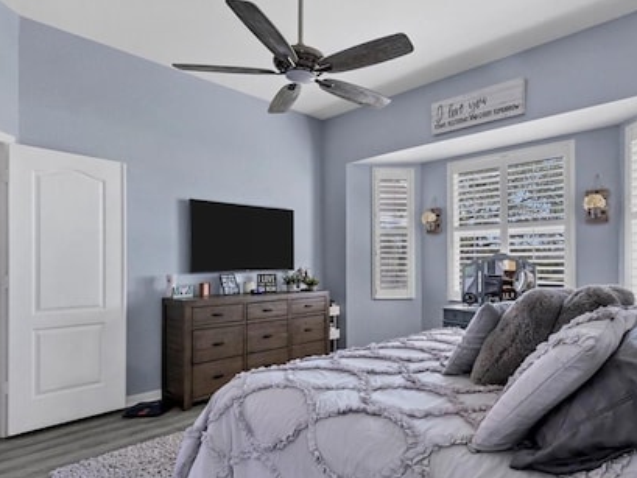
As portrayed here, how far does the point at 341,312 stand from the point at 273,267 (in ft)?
3.23

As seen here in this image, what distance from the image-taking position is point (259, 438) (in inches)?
68.5

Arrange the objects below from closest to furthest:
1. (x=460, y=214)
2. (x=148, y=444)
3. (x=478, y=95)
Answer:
(x=148, y=444) → (x=478, y=95) → (x=460, y=214)

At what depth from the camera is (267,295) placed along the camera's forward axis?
4.48m

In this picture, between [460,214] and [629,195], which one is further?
[460,214]

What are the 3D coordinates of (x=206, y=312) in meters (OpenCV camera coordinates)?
(-0.93, 0.63, 4.02)

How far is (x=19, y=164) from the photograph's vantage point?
354 cm

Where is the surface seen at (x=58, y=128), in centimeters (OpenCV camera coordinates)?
(-200, -86, 387)

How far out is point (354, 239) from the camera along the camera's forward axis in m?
5.30

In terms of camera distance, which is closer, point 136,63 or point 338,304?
point 136,63

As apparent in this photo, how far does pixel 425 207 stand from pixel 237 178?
2117mm

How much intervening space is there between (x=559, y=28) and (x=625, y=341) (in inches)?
117

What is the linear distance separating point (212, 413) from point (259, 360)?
92.2 inches

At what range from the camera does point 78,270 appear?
3771mm

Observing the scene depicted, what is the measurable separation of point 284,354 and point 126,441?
1.61m

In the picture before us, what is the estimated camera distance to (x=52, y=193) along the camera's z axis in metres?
3.68

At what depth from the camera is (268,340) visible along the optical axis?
4.39m

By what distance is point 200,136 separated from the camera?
15.1 ft

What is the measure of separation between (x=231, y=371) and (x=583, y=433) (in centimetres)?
346

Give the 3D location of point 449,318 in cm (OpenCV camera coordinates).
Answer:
(130, 79, 439)

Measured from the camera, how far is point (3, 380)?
11.2ft

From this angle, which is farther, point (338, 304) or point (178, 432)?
point (338, 304)

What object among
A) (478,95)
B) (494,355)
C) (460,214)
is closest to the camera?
(494,355)
